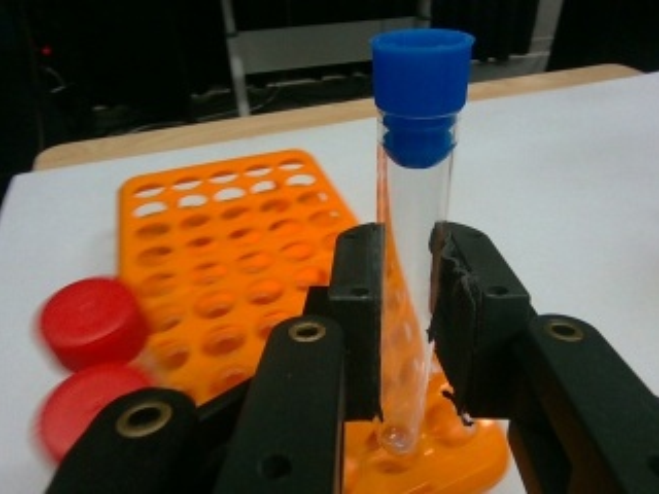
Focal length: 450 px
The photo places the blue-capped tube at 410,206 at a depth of 7.0 centimeters.
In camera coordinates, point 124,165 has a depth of 40.4 centimeters.
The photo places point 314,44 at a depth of 173.4 centimeters.
